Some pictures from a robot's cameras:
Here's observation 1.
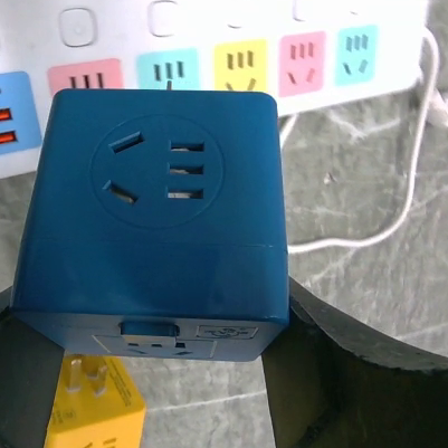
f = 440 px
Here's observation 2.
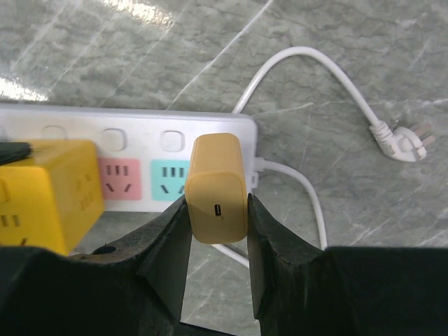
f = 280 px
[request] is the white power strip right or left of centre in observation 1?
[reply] left
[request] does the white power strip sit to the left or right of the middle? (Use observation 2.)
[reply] left
